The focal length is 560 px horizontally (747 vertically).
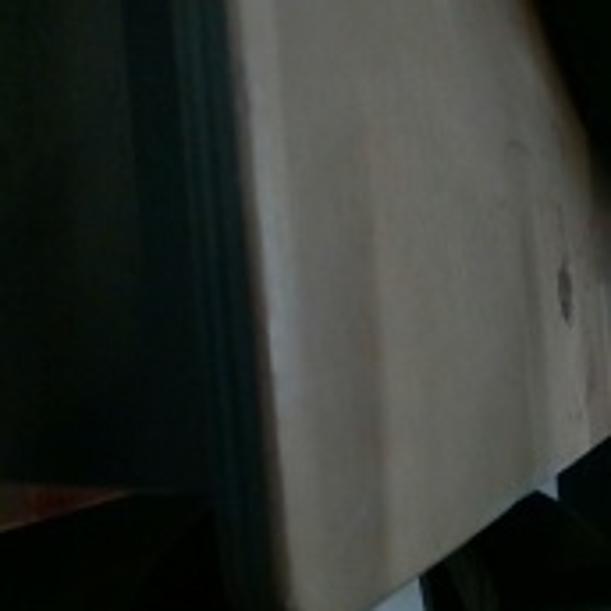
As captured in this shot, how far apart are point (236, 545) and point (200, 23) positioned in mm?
35

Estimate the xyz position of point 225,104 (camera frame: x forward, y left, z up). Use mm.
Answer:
(50, 7, 13)

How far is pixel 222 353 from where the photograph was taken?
0.051 m

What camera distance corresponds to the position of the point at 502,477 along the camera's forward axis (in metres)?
0.080

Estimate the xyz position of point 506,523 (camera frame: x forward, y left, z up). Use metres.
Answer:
(0.086, -0.032, -0.026)

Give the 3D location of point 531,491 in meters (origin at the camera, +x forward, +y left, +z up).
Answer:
(0.091, -0.039, -0.024)

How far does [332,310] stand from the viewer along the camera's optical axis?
5.5cm

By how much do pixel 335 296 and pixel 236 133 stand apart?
0.015 m

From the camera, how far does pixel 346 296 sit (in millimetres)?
57

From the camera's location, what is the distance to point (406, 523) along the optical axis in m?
0.060

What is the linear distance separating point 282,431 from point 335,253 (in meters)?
0.015

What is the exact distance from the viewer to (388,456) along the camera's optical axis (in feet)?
0.194

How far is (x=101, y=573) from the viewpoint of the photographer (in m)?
0.128

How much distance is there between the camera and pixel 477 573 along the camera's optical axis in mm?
85

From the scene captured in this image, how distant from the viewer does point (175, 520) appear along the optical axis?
0.145 meters
